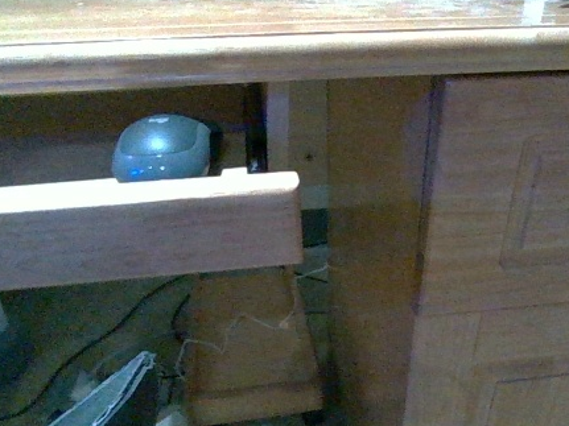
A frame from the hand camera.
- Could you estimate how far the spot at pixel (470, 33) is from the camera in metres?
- Seen from the camera, the spot at pixel (470, 33) lies at a depth of 0.322 m.
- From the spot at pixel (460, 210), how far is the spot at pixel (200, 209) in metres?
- The distance of the spot at pixel (460, 210) from the spot at pixel (200, 209) is about 0.209 m.
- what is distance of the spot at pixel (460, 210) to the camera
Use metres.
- The depth at the spot at pixel (460, 210) is 0.380 m.
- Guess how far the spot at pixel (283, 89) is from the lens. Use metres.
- The depth of the spot at pixel (283, 89) is 0.333 m.
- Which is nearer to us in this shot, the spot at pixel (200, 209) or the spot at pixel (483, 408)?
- When the spot at pixel (200, 209) and the spot at pixel (483, 408) are compared by distance to the camera, the closer is the spot at pixel (200, 209).
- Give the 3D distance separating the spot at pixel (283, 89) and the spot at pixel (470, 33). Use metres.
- In the real scene, the spot at pixel (283, 89) and the spot at pixel (470, 33) are separated by 0.120 m, point to point.
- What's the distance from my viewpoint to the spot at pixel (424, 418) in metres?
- The spot at pixel (424, 418) appears at a camera distance of 0.496 m.
